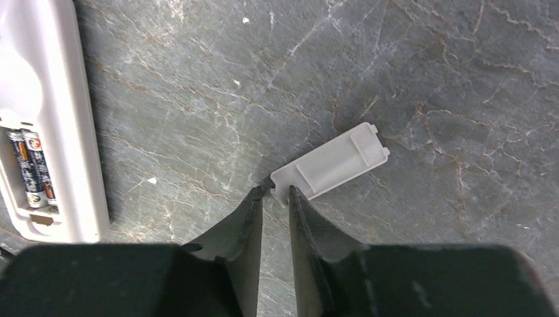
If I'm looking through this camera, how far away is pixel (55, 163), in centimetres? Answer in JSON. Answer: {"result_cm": 13.0}
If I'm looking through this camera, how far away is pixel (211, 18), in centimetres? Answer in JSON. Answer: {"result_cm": 11.7}
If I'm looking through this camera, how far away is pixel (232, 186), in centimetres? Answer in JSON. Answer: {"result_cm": 15.5}
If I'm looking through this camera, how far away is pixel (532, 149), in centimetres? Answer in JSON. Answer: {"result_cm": 13.4}
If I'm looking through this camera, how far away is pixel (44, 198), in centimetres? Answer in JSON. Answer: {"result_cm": 14.4}
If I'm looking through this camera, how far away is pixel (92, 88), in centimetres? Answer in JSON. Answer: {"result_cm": 13.4}
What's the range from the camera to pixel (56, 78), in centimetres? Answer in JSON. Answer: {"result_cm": 11.6}
